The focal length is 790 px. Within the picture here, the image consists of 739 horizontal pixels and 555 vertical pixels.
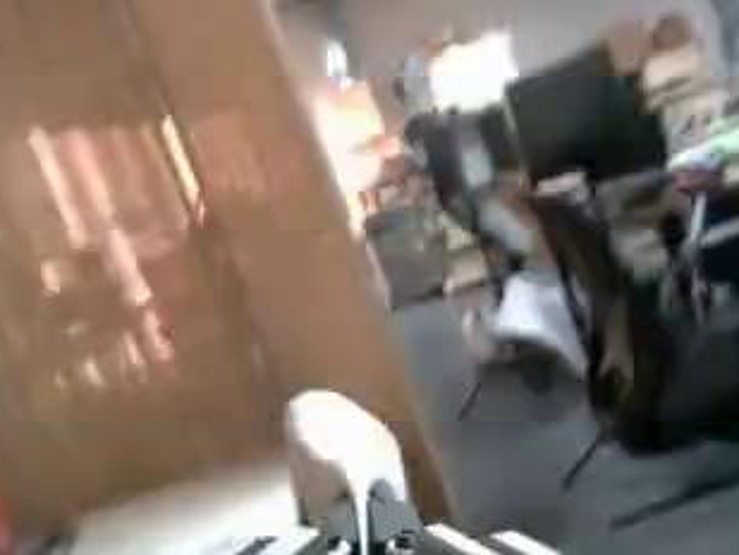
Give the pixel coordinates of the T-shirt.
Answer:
(340,458)

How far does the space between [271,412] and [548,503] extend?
153.1 centimetres

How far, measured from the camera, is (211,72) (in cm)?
119.4

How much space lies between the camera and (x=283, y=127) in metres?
1.12

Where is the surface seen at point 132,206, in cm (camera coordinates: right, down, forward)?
(-38.6, -11.4, 127.2)

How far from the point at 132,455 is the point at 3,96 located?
0.63m

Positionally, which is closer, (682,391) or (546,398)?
(682,391)

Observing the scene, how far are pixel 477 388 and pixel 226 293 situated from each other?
111.36 inches

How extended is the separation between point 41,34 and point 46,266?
37.7 centimetres

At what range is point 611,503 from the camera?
234.0 cm

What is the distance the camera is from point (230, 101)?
118.5 cm

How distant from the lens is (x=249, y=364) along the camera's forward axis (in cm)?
128.0

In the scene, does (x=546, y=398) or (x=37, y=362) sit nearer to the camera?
(x=37, y=362)

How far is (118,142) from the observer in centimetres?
127.3

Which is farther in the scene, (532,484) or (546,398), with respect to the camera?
(546,398)

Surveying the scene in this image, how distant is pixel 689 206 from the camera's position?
236.8cm

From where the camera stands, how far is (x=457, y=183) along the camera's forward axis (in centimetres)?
349.0

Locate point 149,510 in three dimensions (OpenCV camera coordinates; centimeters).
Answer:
(-33.2, 35.1, 115.1)
